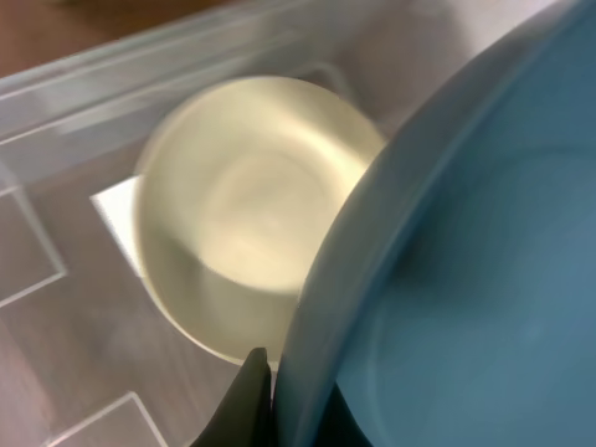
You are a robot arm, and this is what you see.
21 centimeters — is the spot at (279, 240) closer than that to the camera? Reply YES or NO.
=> NO
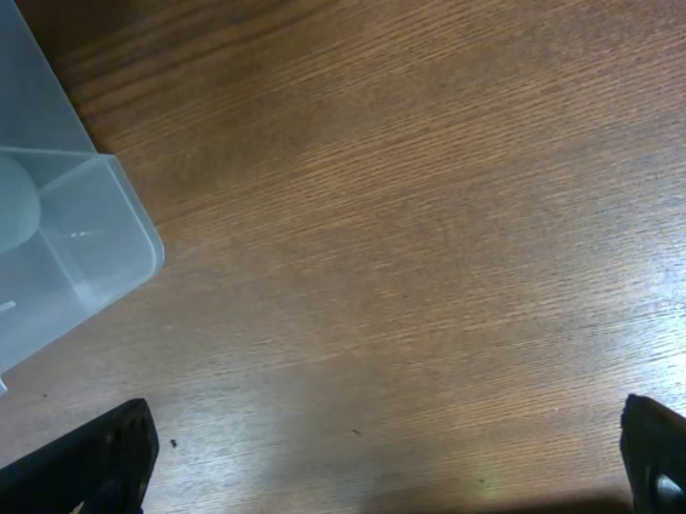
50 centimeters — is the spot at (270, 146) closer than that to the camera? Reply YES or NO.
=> YES
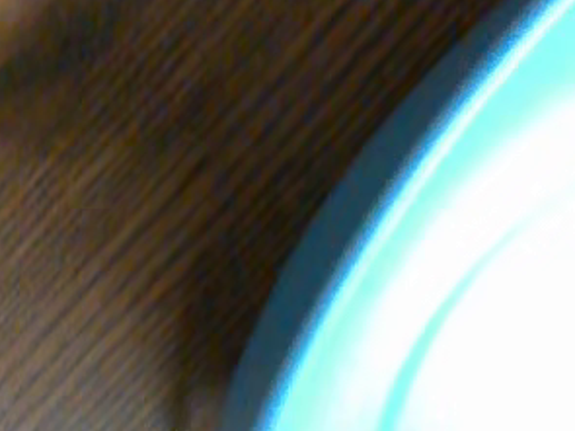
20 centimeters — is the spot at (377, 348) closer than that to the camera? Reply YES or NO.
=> YES
